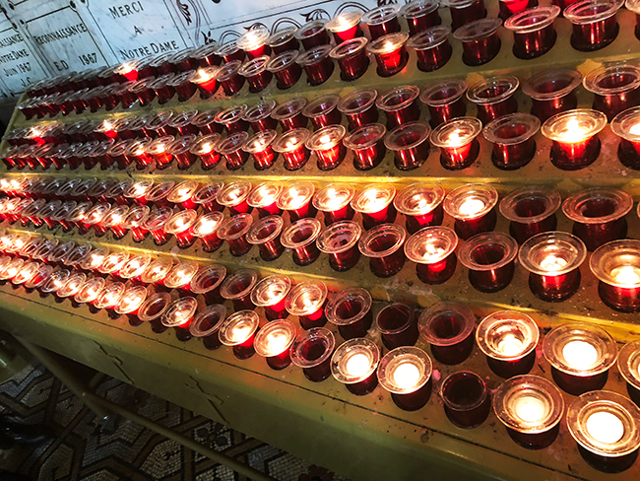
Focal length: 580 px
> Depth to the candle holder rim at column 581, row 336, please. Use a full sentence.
From the viewpoint of this photo, the candle holder rim at column 581, row 336 is 23.0 in away.
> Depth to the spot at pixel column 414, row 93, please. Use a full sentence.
From the viewpoint of this photo, the spot at pixel column 414, row 93 is 29.7 in away.
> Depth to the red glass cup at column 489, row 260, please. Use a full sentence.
From the viewpoint of this photo, the red glass cup at column 489, row 260 is 25.9 in away.
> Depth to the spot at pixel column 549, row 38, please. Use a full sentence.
From the viewpoint of this photo, the spot at pixel column 549, row 38 is 26.7 in away.
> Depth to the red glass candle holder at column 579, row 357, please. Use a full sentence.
From the viewpoint of this photo, the red glass candle holder at column 579, row 357 is 22.9 in away.
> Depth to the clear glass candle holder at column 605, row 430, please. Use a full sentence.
From the viewpoint of this photo, the clear glass candle holder at column 605, row 430 is 21.4 in away.
